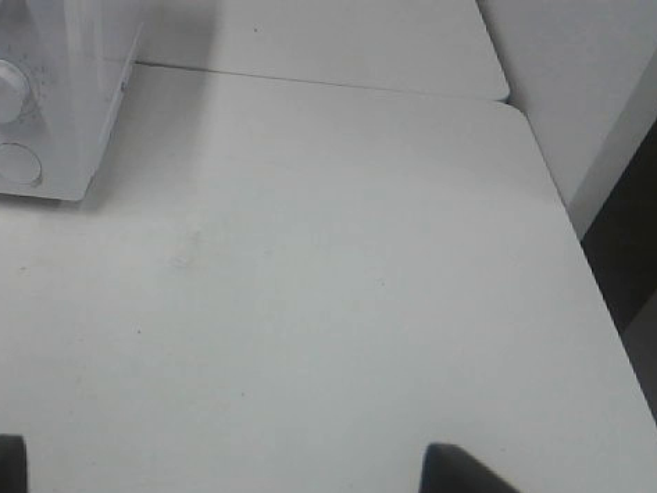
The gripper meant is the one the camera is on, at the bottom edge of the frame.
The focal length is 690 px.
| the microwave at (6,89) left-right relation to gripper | left |
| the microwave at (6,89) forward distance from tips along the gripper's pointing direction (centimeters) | 36.1 |
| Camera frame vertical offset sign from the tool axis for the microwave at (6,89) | up |
